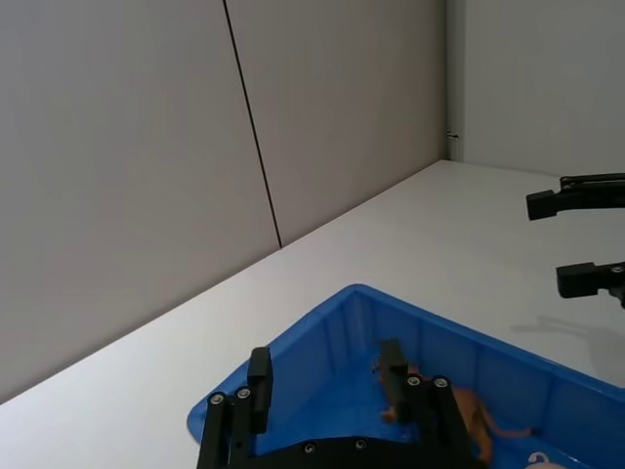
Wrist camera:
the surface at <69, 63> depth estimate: 35 centimeters
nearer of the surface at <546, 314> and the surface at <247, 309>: the surface at <546, 314>
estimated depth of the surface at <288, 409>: 30 centimeters
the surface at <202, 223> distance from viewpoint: 48 centimeters
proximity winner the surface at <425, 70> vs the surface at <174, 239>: the surface at <174, 239>
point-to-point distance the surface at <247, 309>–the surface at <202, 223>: 12 centimeters
